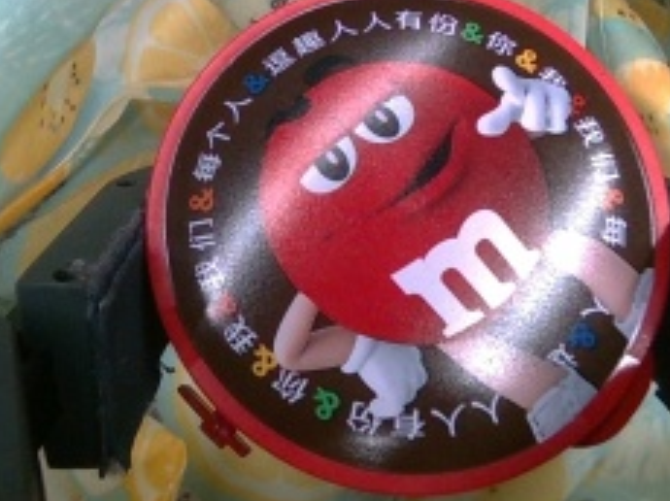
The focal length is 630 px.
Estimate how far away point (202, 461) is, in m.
0.138
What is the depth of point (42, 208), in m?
0.144
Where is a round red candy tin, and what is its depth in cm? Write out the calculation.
Position in the image: (409, 208)
Edge pixels: (150, 237), (665, 237)
Size in the image = 665 - 150 = 515 px
Physical size ≈ 6.1 cm
Distance from the camera = focal length · physical size / size in the image = 630 · 6.1 / 515 = 7.5 cm
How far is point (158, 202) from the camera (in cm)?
7.7
